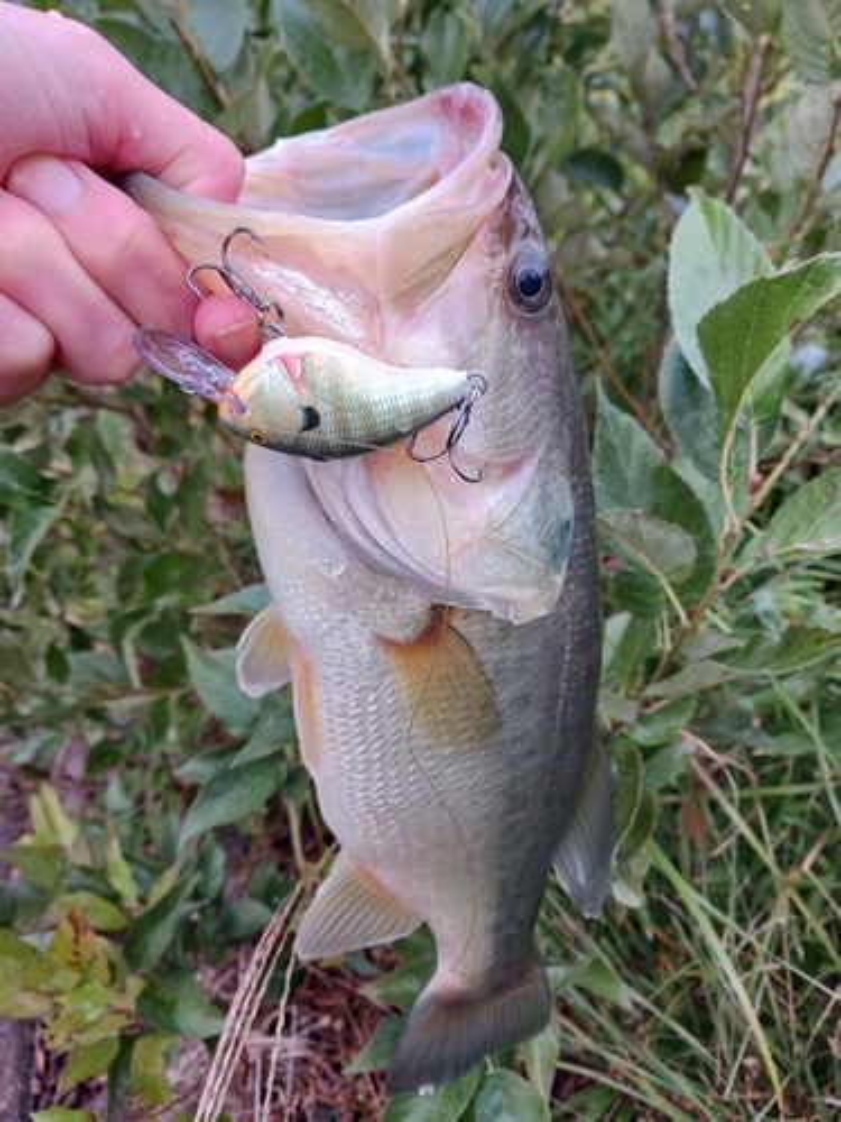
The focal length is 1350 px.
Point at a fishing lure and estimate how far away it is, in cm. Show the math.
Location: (315, 389)
Opposite edges: (135, 339), (463, 429)
Size in the image = sqrt((463 - 135)^2 + (429 - 339)^2) = 340 px
Real size ≈ 8.1 cm
Depth = focal length * real size / size in the image = 1350 * 8.1 / 340 = 32.2 cm
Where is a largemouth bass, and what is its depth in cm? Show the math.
Location: (427, 568)
Opposite edges: (382, 111), (472, 1062)
Size in the image = sqrt((472 - 382)^2 + (1062 - 111)^2) = 955 px
Real size ≈ 26.8 cm
Depth = focal length * real size / size in the image = 1350 * 26.8 / 955 = 37.9 cm
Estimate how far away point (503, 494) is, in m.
0.366
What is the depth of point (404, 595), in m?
0.379
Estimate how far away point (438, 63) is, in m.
0.510
